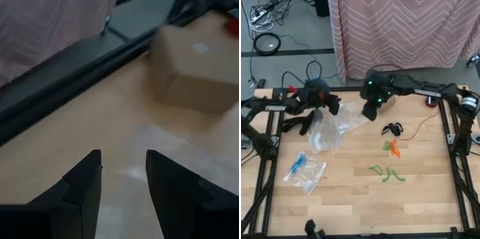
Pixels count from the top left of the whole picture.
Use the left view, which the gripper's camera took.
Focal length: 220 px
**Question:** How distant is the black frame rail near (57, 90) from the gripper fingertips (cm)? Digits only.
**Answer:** 14.3

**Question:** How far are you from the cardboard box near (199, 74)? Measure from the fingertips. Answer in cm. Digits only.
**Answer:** 17.7

